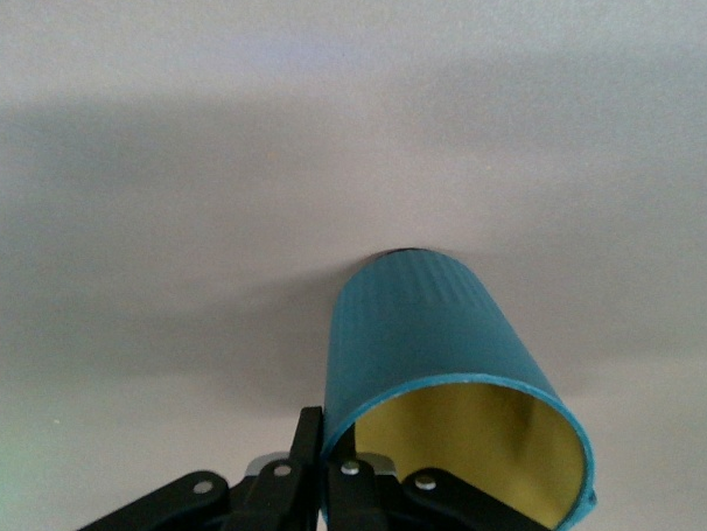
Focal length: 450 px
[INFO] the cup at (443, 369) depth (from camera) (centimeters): 12
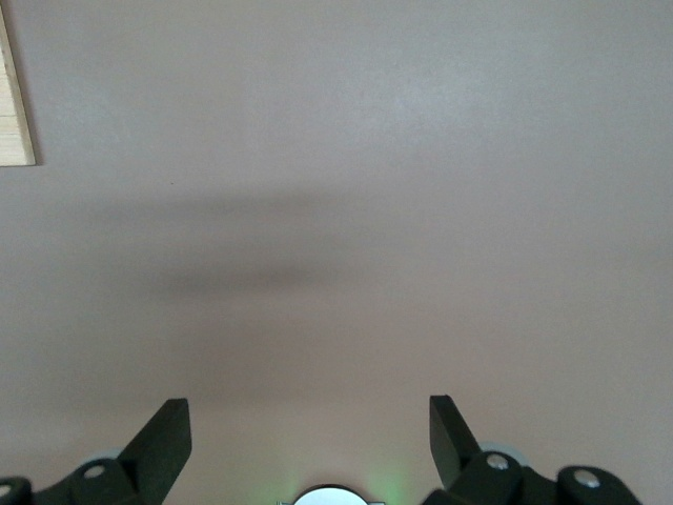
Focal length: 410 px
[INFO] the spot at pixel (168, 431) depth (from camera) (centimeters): 13
